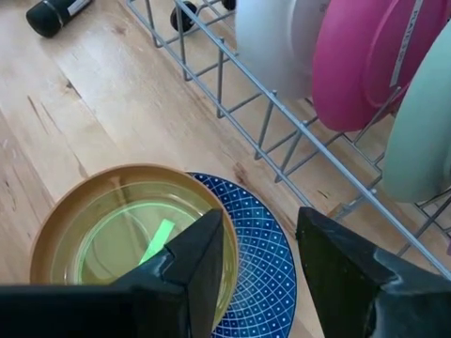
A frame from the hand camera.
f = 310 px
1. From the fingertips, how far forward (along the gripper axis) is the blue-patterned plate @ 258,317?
The remaining forward travel before the fingers are even with the blue-patterned plate @ 258,317 is 11.8 centimetres.
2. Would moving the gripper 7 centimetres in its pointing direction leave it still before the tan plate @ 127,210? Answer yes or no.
Yes.
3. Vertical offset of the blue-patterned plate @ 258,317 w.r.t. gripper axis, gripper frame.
Measured in the wrist cam image, the blue-patterned plate @ 258,317's vertical distance from the end effector's aim line is 17.3 centimetres down.
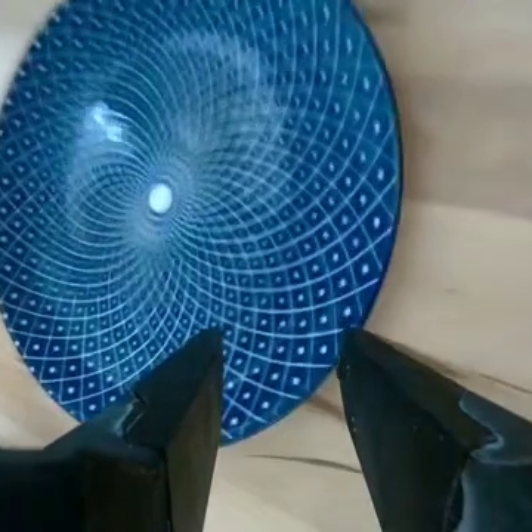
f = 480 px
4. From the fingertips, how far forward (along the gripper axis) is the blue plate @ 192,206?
The remaining forward travel before the fingers are even with the blue plate @ 192,206 is 10.6 centimetres.
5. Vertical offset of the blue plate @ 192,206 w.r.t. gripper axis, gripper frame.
Measured in the wrist cam image, the blue plate @ 192,206's vertical distance from the end effector's aim line is 0.6 centimetres up.
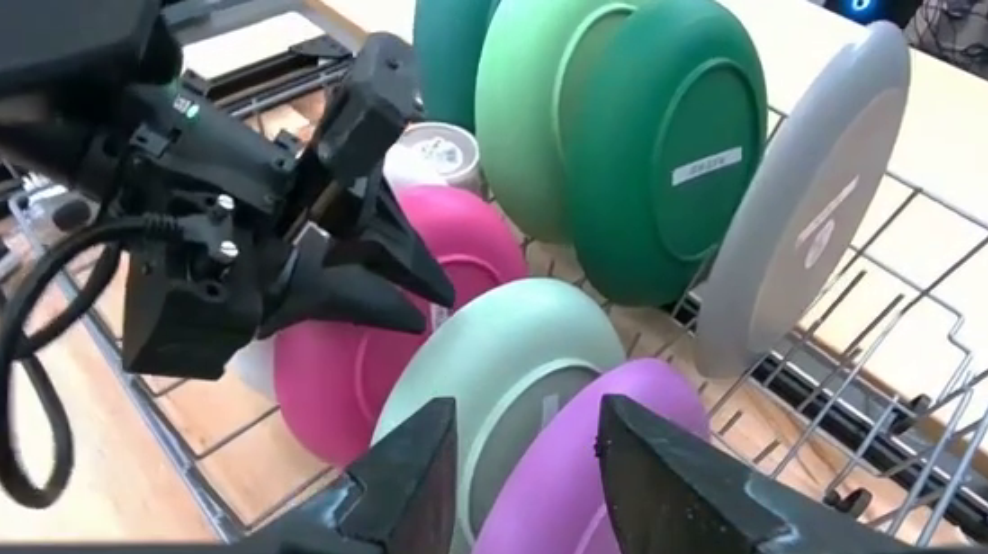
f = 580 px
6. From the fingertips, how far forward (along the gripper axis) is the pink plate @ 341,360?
The remaining forward travel before the fingers are even with the pink plate @ 341,360 is 18.4 centimetres.
